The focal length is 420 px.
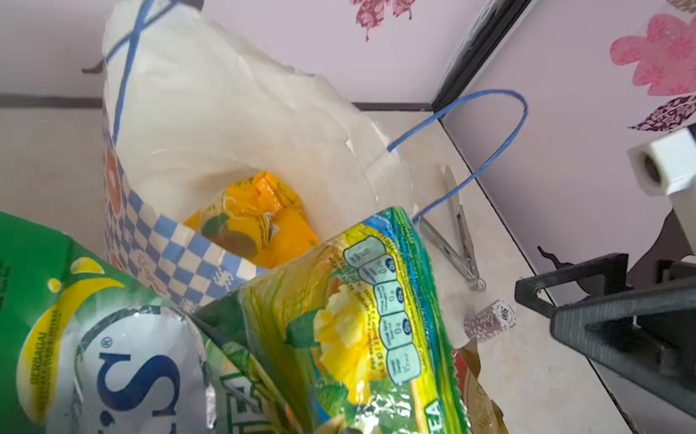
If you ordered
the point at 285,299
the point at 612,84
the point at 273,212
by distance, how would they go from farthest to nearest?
the point at 612,84 → the point at 273,212 → the point at 285,299

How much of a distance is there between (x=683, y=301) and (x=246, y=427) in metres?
0.214

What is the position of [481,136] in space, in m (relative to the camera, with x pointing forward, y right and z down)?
(0.969, 0.297, -0.169)

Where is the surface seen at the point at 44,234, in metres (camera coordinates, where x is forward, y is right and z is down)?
(0.097, -0.076, 0.004)

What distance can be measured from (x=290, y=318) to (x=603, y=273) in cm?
28.4

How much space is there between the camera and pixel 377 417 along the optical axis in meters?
0.101

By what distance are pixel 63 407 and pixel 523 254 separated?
0.935 m

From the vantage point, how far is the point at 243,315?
4.83 inches

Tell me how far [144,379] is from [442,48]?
0.936 m

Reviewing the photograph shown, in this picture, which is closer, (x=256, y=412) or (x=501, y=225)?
(x=256, y=412)

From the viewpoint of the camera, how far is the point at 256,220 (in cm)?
46.0

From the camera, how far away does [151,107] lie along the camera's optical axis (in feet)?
1.373

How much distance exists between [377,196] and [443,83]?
2.352 ft

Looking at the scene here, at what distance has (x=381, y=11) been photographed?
2.484ft

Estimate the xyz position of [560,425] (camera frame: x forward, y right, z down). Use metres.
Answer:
(0.646, 0.318, 0.296)

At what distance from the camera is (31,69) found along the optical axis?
0.540 m

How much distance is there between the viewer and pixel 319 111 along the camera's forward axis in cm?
42.7

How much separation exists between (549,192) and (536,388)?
37.1 cm

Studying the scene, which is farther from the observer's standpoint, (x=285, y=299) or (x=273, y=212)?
(x=273, y=212)

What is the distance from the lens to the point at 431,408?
0.108 m

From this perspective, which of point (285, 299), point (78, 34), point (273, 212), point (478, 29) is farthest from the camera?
point (478, 29)

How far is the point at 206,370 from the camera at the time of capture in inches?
4.10
